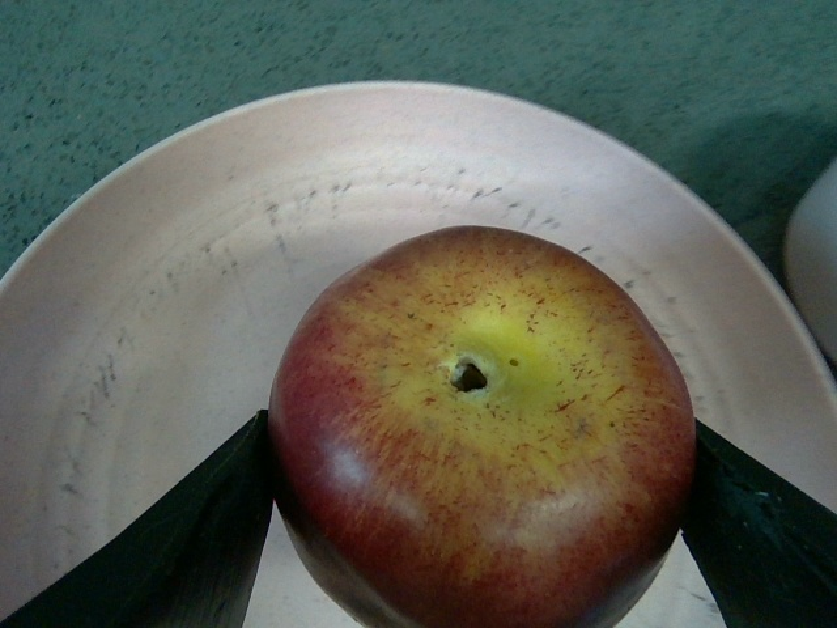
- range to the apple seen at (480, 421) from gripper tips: 3.0 centimetres
